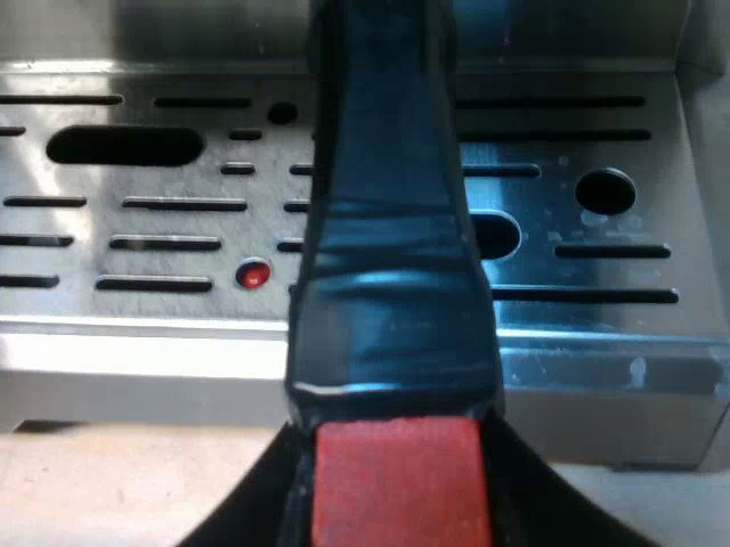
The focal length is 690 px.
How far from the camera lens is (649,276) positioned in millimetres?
213

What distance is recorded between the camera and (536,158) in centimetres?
24.0

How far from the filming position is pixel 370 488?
3.26 inches

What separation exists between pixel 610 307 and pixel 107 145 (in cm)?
18.9

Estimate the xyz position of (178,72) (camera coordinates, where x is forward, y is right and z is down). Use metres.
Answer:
(0.274, -0.077, -0.083)

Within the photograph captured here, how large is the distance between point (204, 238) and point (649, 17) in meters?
0.172

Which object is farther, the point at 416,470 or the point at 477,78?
the point at 477,78

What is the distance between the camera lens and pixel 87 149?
0.865ft

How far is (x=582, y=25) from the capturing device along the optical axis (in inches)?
9.89

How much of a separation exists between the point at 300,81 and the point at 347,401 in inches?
8.01

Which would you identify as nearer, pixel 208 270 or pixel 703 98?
pixel 208 270

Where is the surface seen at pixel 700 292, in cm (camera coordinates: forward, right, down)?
(20.9, 9.7, 0.2)

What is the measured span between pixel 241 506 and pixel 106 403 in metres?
0.177

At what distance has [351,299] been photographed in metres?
0.095

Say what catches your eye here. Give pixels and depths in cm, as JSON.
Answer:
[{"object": "drip tray", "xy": [594, 332], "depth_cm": 20.5}, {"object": "handle", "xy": [388, 228], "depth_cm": 10.2}]

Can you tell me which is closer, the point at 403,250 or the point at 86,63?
the point at 403,250

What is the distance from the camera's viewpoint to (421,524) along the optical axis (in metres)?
0.081

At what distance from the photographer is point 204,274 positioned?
0.224m
